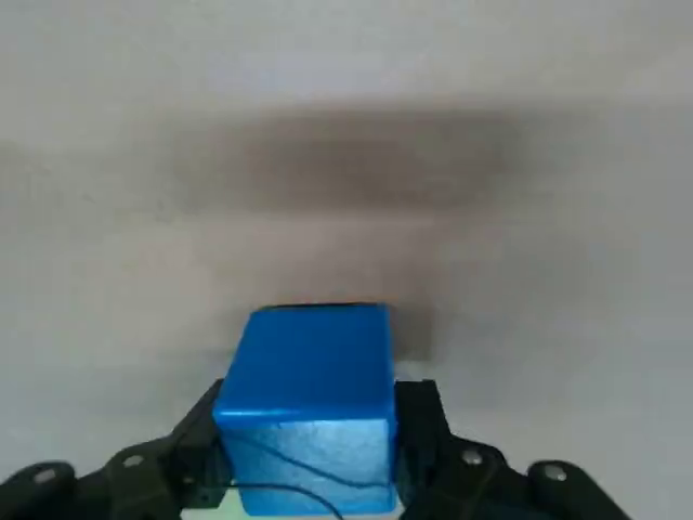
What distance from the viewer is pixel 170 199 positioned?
142mm

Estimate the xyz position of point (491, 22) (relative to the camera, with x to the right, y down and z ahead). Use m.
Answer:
(0.039, -0.066, 0.114)

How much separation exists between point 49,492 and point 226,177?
9.4 centimetres

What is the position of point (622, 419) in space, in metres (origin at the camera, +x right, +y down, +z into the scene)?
(0.119, 0.068, 0.182)

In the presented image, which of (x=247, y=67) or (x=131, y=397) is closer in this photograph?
(x=247, y=67)

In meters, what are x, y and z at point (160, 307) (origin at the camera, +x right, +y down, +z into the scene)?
(-0.074, 0.017, 0.163)

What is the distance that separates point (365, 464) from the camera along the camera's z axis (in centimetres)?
11.6

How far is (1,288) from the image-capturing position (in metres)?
0.162

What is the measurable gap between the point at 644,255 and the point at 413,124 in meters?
0.094

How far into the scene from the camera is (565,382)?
6.83 inches

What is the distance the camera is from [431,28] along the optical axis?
0.378ft

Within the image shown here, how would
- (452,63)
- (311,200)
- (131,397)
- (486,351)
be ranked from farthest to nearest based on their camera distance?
(131,397), (486,351), (311,200), (452,63)

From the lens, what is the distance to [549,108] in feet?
0.406

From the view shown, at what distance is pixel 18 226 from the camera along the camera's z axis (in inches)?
5.87

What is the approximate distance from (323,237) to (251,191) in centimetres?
2.9

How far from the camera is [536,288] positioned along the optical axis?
153mm

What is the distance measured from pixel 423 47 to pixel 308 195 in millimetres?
56

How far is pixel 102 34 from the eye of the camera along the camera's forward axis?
119 mm

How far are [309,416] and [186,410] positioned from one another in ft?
0.345

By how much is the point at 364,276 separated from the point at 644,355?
0.117 metres

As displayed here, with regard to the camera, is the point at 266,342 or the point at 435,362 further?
the point at 435,362

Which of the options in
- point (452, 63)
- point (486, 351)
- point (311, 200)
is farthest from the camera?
point (486, 351)

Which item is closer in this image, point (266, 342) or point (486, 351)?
point (266, 342)
